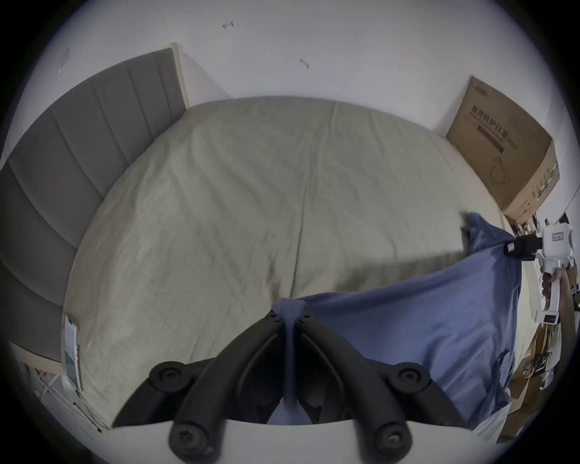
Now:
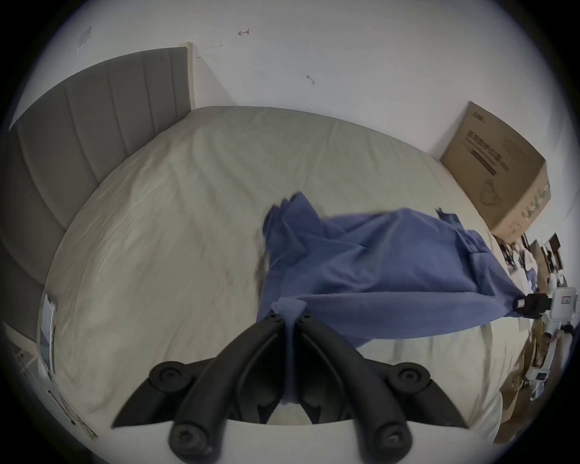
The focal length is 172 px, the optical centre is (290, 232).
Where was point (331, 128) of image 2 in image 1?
[331, 112]
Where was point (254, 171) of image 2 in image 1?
[257, 167]
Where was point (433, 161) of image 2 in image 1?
[440, 139]
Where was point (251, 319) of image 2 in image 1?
hidden
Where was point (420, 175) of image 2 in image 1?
[427, 155]
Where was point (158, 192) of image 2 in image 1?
[162, 200]
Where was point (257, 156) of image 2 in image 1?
[258, 151]
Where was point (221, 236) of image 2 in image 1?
[230, 240]
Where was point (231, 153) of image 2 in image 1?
[231, 150]
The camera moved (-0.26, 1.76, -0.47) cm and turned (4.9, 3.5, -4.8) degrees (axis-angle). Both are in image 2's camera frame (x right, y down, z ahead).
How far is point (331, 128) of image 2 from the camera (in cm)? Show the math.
Same point in image 1: (331, 112)
Lens distortion: too large to triangulate
Depth ≈ 56.8 cm
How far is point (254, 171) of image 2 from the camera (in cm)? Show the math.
Same point in image 1: (257, 167)
Lens distortion: small
Without the rotation = (257, 167) rotated by (-4.9, -3.5, 4.8) degrees = (252, 180)
Disparity in y = 180 - 171 = 9 px, too small to triangulate
Depth ≈ 32.8 cm
